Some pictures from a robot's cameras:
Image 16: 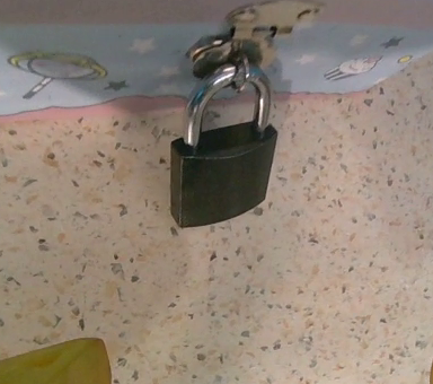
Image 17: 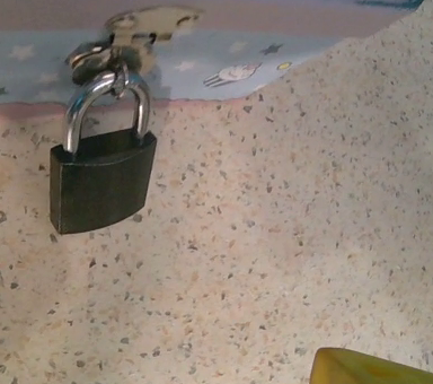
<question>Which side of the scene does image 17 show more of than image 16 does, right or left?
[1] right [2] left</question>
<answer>[1] right</answer>
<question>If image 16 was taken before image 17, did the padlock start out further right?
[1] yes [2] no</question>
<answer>[1] yes</answer>
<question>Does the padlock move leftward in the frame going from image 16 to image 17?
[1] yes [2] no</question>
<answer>[1] yes</answer>
